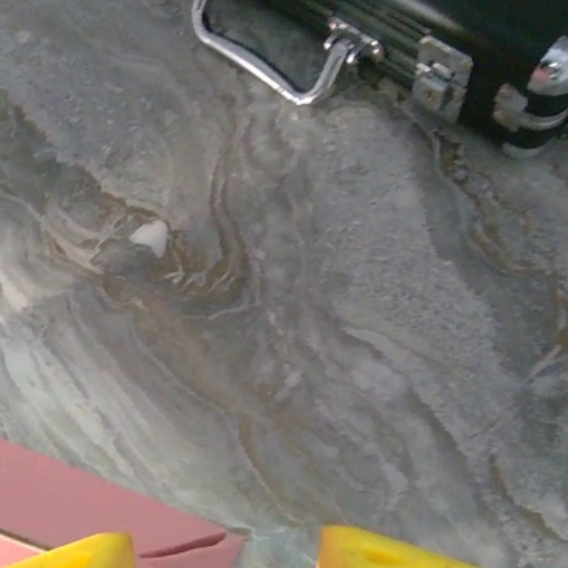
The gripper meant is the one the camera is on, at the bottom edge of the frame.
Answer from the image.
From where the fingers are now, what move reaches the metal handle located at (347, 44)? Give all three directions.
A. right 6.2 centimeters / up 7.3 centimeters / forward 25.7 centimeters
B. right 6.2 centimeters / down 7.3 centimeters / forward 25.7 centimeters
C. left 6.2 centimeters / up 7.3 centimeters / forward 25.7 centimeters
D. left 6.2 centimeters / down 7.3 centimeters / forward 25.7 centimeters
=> A
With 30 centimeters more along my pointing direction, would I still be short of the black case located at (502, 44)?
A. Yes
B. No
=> B
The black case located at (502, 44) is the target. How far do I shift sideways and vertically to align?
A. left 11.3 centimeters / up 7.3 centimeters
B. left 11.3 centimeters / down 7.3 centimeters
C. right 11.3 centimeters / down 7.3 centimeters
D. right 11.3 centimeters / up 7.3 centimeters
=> D
